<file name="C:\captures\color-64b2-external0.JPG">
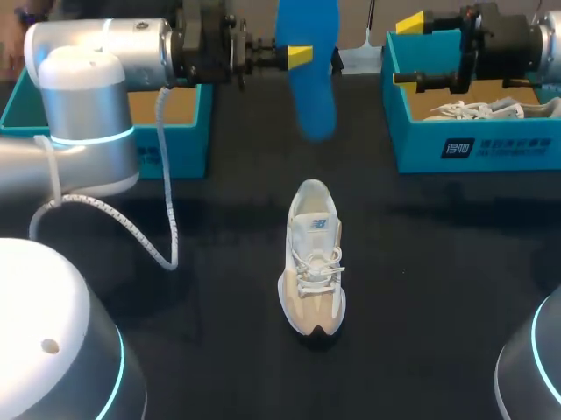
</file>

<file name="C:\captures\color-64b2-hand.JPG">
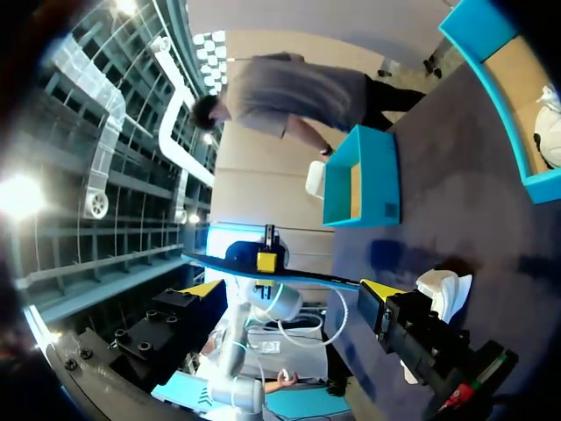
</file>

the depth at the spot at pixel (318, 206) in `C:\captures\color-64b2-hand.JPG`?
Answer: 2.23 m
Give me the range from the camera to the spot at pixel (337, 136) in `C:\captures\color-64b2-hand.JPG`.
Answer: 2.25 m
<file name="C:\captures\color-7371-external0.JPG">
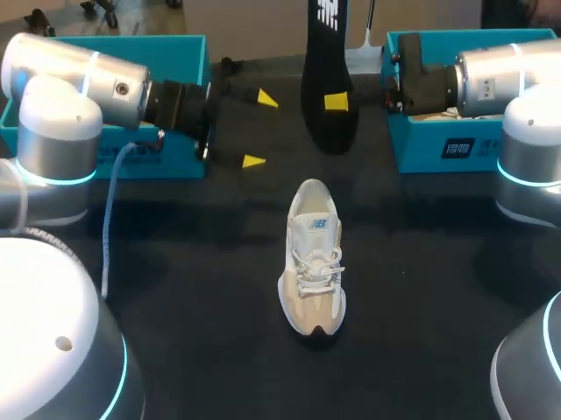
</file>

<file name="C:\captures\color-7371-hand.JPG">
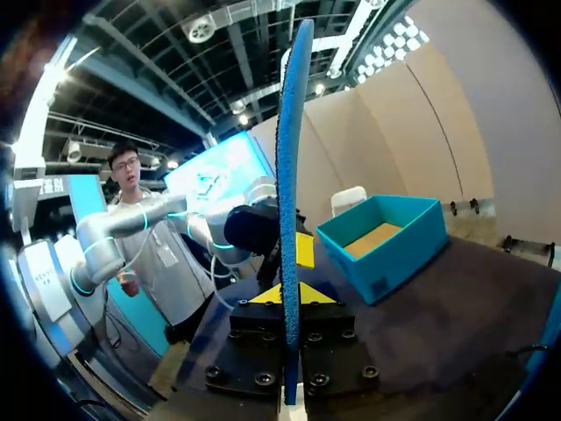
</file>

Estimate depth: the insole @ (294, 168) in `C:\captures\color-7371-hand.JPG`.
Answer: 0.07 m
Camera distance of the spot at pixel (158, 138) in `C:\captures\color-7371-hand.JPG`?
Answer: 4.71 m
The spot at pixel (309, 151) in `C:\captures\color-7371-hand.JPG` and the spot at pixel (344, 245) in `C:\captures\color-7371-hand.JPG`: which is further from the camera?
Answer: the spot at pixel (309, 151) in `C:\captures\color-7371-hand.JPG`
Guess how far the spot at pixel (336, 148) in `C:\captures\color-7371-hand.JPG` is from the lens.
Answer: 1.97 m
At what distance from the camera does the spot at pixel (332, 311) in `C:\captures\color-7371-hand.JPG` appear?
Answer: 0.08 m
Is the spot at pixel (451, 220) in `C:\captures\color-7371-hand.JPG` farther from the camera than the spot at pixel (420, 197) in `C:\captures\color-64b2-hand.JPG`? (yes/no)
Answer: yes
